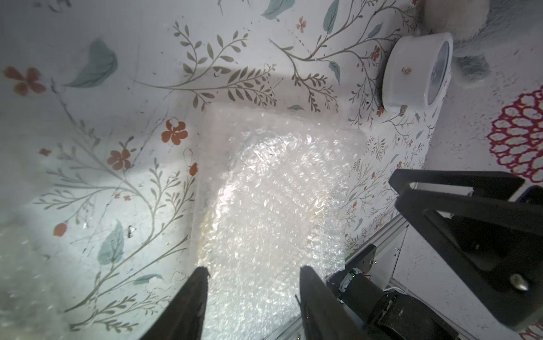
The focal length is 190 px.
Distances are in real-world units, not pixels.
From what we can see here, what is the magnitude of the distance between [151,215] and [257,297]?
12.2cm

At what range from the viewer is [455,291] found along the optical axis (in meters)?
0.53

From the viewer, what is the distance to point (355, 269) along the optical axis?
0.36 m

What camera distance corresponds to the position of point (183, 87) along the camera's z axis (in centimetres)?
12.1

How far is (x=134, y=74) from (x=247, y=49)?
7.4 cm

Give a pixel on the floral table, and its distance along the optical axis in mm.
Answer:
(88, 146), 105 mm

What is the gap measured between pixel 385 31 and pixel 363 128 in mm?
103

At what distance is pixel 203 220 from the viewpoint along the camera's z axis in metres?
0.15

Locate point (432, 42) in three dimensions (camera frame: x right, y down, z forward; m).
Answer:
(0.191, -0.129, 0.207)

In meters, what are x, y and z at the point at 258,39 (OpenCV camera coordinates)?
(0.000, -0.087, 0.137)

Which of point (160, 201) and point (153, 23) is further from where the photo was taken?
point (160, 201)

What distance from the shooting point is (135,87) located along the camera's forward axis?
0.355 ft

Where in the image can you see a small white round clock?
(417, 70)

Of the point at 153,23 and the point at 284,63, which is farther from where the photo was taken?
the point at 284,63

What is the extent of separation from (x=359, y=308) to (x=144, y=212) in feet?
1.29

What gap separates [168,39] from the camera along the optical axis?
0.11 metres

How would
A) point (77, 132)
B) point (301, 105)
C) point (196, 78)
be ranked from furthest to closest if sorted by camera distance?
point (301, 105) → point (196, 78) → point (77, 132)

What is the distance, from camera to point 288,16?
0.14 m

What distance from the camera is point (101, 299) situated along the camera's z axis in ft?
0.44
